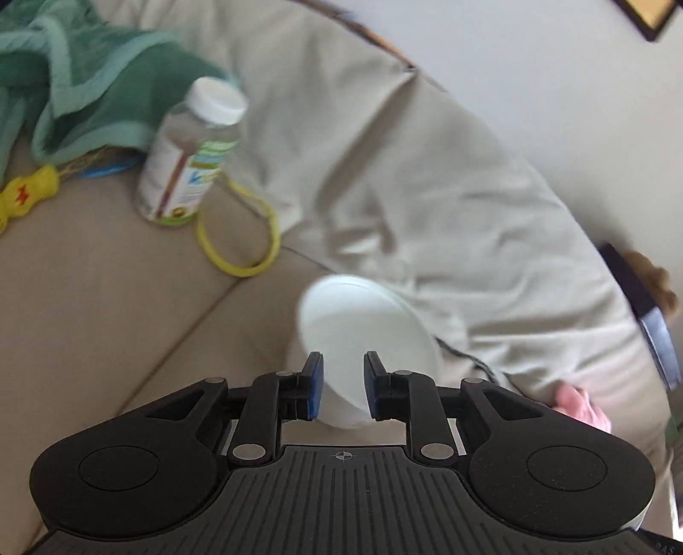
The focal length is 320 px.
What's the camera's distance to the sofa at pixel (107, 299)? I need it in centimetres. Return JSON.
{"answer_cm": 23.2}
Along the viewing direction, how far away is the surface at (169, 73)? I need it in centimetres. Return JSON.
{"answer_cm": 29.4}
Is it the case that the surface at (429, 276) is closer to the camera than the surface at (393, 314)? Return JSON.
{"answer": false}
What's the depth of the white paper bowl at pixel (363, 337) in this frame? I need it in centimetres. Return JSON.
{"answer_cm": 31.5}
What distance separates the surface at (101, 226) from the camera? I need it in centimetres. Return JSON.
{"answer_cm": 25.8}
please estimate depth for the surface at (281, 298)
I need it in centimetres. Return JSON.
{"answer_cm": 36.4}
